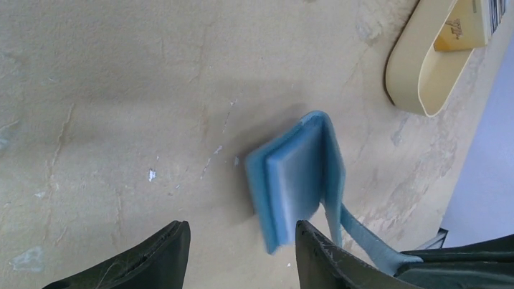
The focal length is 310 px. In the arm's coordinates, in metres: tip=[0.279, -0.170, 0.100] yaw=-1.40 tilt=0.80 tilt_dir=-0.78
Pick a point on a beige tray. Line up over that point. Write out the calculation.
Beige tray: pixel (415, 79)
Where the gripper would land: (161, 170)
Gap right in the image: about 0.268 m
Gap up in the image: about 0.049 m
Image right, in the arm's axes = (cos(yaw), sin(yaw)) = (cos(-1.40), sin(-1.40)) = (0.170, -0.985)
Image up, in the arm's axes = (-sin(yaw), cos(yaw)) = (0.985, 0.170)
Move = gap right * image right + gap up * image up = 0.268 * (0.170, -0.985) + 0.049 * (0.985, 0.170) = (0.094, -0.256) m
New position = tip + move = (0.279, -0.170) + (0.094, -0.256) = (0.373, -0.426) m
Distance to move = sqrt(0.094^2 + (-0.256)^2) = 0.273 m
Lined up before moving (within 0.02 m)? 0.273 >= 0.02, so no
